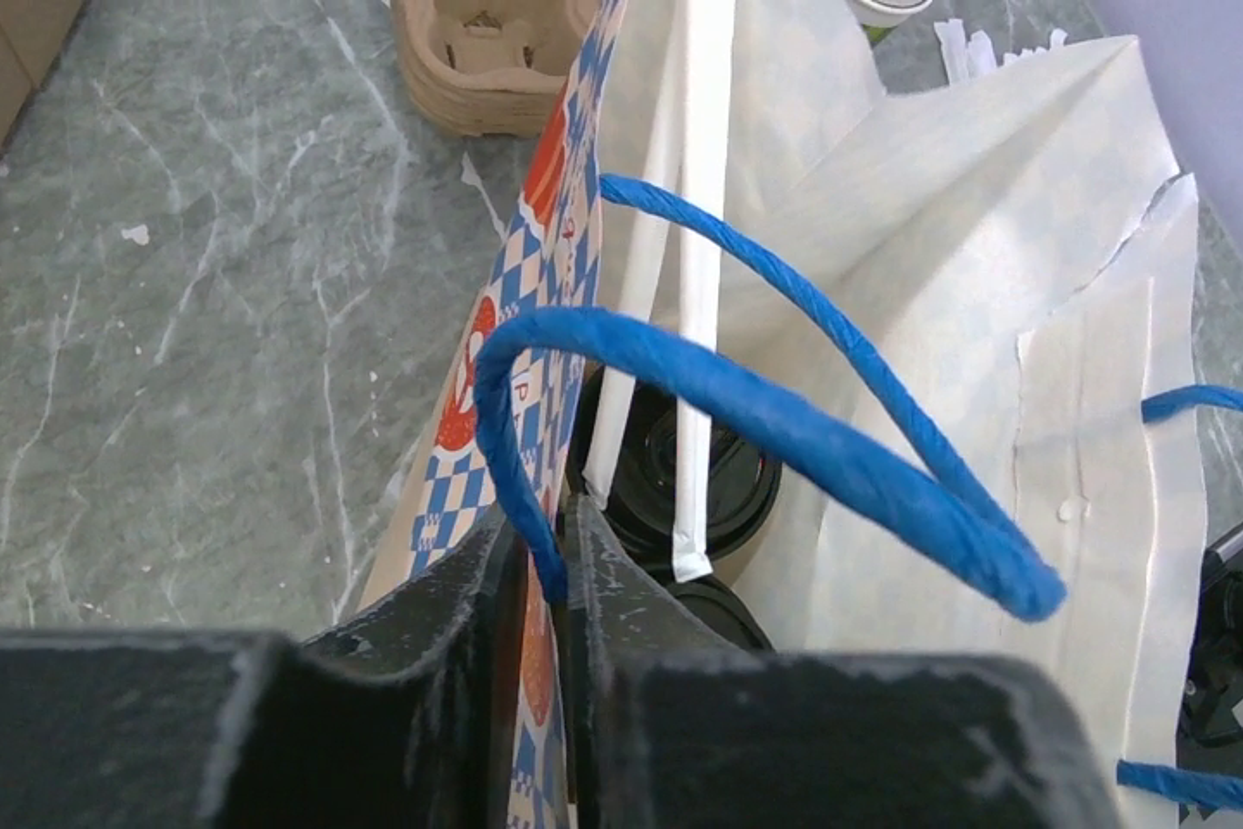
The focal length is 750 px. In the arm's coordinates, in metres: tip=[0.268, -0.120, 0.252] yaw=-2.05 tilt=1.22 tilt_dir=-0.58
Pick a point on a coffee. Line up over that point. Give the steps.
Coffee: at (641, 475)
Spot straight below the gripper: (427, 598)
Gap right in the picture ≈ 0.062 m
Gap up in the picture ≈ 0.037 m
Picture right, in the arm's axes = (cos(yaw), sin(yaw)) = (cos(-2.05), sin(-2.05)) = (-0.461, -0.887)
Picture up, in the arm's axes = (-sin(yaw), cos(yaw)) = (0.887, -0.461)
Move = gap right * picture right + gap up * picture up = 0.062 * (-0.461, -0.887) + 0.037 * (0.887, -0.461) = (0.004, -0.072) m
Goal = tip + move = (0.268, -0.120) + (0.004, -0.072) = (0.272, -0.192) m
Distance to move = sqrt(0.004^2 + (-0.072)^2) = 0.072 m
Lined up already (within 0.02 m)? 0.072 >= 0.02, so no
